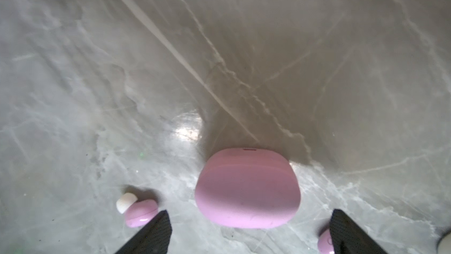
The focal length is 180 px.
The gripper's vertical error to the lilac-pink charging case @ (247, 190), expressed in its own frame, is 0.9 cm up.
Relative to the jaws, the side-to-side position of the lilac-pink charging case @ (247, 190) is 0.1 cm right.
The lilac-pink charging case @ (247, 190) lies ahead of the gripper tips, along the gripper axis, by 1.0 cm.
